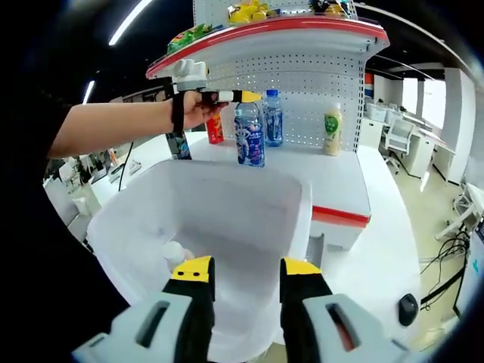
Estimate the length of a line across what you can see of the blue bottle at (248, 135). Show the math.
Physical span ≈ 6.6 cm
Edge pixels: (235, 136), (263, 134)
Span in the image = √((263 - 235)² + (136 - 134)²) = 28 px
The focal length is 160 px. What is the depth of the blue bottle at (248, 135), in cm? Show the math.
Depth = focal length · physical span / span in the image = 160 · 6.6 / 28 = 37.7 cm
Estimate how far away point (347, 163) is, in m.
0.427
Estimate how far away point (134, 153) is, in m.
1.350
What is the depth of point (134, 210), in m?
0.338
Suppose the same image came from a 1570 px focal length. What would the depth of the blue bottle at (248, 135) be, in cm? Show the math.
Depth = focal length · physical span / span in the image = 1570 · 6.6 / 28 = 370.1 cm
